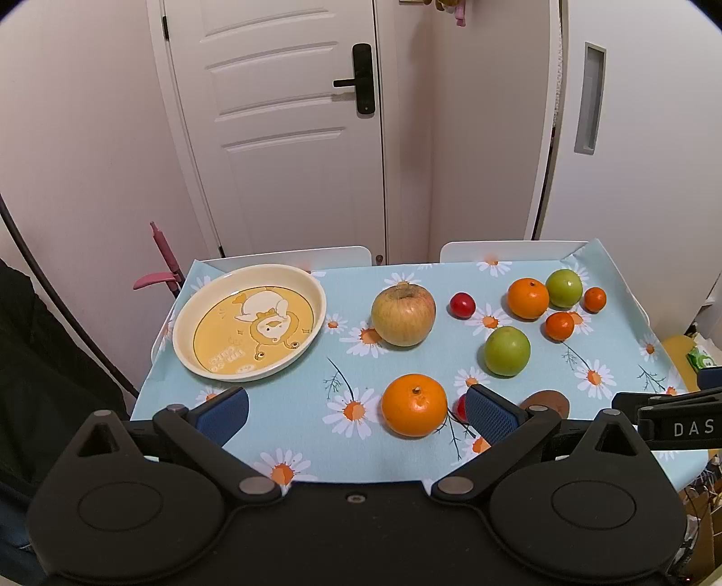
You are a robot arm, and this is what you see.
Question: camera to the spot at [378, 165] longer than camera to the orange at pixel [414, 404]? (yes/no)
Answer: yes

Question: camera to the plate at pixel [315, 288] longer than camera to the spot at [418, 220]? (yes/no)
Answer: no

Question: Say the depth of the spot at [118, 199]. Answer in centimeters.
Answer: 81.5 centimeters

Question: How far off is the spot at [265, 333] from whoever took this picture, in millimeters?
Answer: 419 millimeters

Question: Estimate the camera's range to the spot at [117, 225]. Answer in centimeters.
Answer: 82.5 centimeters

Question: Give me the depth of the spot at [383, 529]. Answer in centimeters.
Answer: 5.0 centimeters

